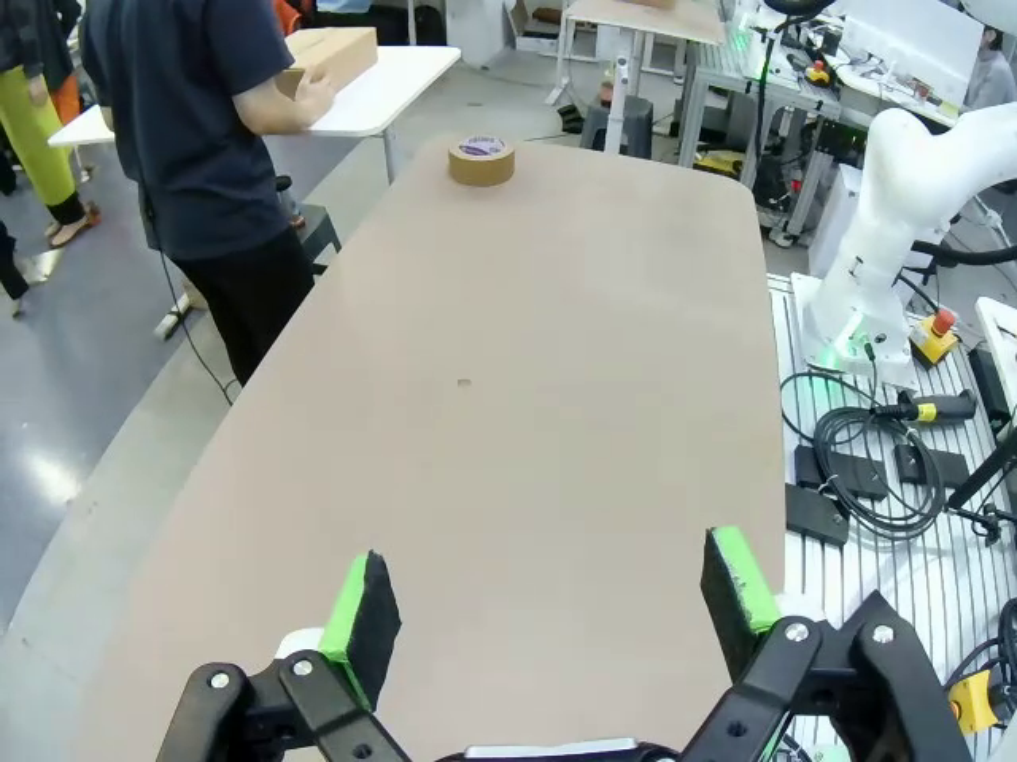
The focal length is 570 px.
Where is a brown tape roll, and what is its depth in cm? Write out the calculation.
Position in the image: (479, 161)
Opposite edges: (448, 161), (514, 161)
Apparent size = 514 - 448 = 66 px
True size ≈ 10.5 cm
Depth = focal length × true size / apparent size = 570 × 10.5 / 66 = 90.7 cm
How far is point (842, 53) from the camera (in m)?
1.913
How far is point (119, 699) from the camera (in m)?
0.378
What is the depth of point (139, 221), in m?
2.408
